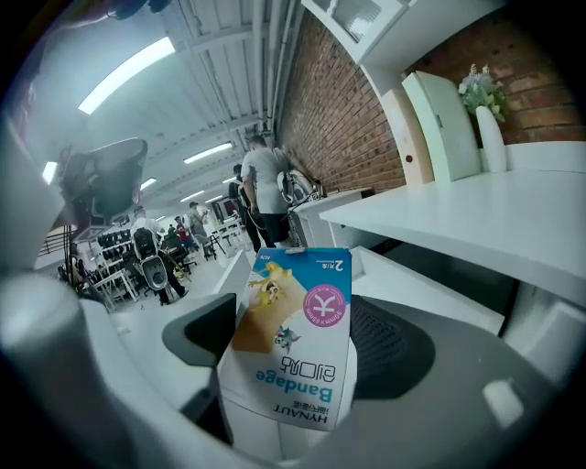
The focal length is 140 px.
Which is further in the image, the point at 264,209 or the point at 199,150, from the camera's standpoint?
the point at 199,150

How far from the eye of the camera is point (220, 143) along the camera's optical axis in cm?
303.2

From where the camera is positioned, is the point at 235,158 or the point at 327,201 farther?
the point at 235,158

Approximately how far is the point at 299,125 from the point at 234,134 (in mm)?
2183

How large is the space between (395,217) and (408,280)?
146 mm

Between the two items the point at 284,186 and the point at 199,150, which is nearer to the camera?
the point at 284,186

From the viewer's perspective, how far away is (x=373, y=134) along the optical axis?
0.74m

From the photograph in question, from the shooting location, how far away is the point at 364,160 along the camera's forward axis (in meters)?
0.93

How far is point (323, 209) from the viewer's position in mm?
942

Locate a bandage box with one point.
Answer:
(296, 344)

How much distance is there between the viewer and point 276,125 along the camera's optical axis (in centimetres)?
297.5

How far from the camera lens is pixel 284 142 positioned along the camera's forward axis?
2.91 m

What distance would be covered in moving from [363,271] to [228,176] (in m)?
5.18

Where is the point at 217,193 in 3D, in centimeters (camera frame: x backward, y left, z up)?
(-452.0, 270.3, 136.7)

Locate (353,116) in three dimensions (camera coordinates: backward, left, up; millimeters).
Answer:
(-820, -462, 872)

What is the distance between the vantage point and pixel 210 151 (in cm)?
277.9

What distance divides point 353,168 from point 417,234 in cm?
121.0

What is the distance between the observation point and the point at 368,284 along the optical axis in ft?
1.07
